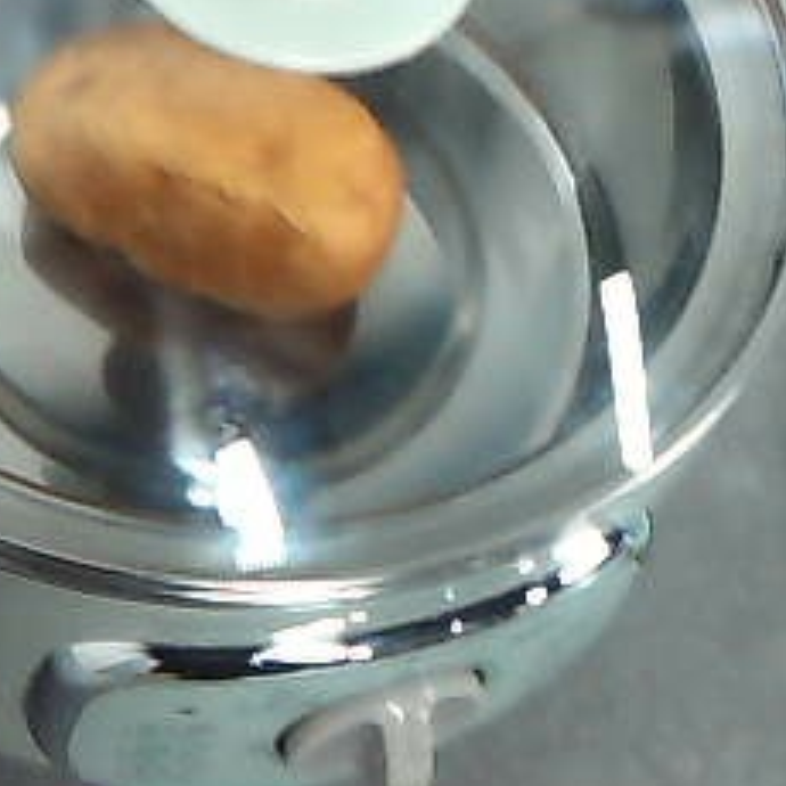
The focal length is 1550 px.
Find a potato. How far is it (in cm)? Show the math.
Pixel: (237, 179)
Edges: (15, 104), (393, 233)
Size in the image = √((393 - 15)² + (233 - 104)²) = 399 px
Real size ≈ 9.2 cm
Depth = focal length × real size / size in the image = 1550 × 9.2 / 399 = 35.7 cm
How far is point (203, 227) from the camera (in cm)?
34.6
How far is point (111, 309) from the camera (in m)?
0.383
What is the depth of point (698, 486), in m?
0.443
